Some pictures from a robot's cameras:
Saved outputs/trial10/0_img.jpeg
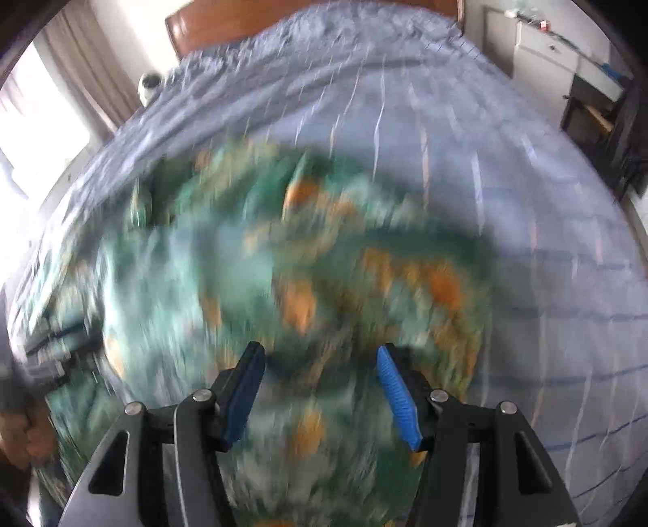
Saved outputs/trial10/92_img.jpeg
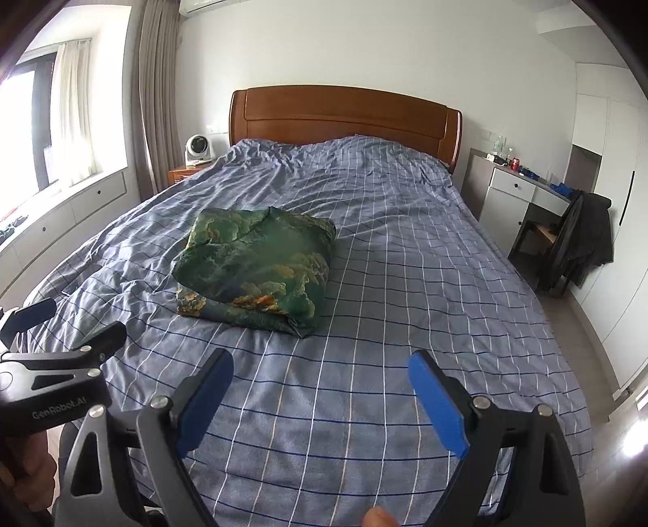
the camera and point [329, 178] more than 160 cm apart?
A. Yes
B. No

B

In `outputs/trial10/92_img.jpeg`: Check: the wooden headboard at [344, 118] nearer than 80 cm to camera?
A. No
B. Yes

A

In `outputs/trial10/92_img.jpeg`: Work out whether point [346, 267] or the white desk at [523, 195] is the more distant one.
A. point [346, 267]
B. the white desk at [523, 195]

B

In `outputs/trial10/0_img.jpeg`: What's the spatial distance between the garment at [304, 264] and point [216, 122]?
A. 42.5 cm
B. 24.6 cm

A

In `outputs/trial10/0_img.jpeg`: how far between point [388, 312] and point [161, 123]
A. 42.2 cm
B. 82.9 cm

B

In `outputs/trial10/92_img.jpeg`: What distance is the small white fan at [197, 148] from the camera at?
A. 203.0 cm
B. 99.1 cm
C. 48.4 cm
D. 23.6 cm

A

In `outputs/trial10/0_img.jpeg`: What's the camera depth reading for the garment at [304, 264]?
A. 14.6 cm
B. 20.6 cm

A

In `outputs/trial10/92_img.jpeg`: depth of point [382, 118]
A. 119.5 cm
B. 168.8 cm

B

